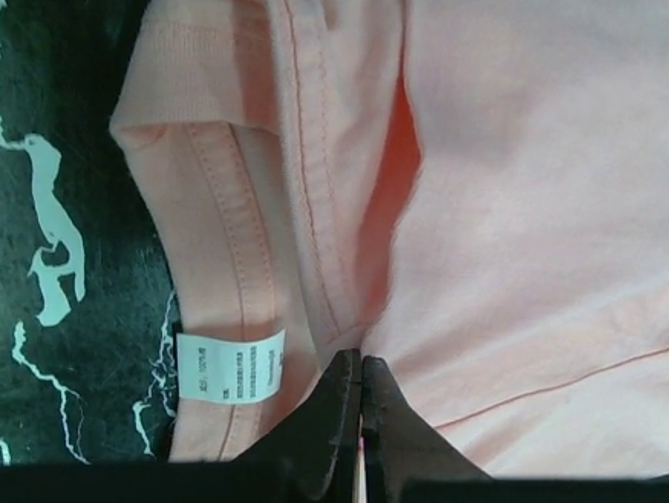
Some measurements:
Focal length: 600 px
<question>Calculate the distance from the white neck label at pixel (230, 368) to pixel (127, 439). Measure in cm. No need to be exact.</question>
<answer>Just about 4 cm.</answer>
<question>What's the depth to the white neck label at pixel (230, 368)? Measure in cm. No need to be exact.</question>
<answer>The depth is 18 cm.</answer>
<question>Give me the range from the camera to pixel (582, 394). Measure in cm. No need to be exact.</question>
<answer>Looks like 27 cm.</answer>
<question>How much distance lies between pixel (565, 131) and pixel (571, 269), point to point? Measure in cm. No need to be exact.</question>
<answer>They're about 5 cm apart.</answer>
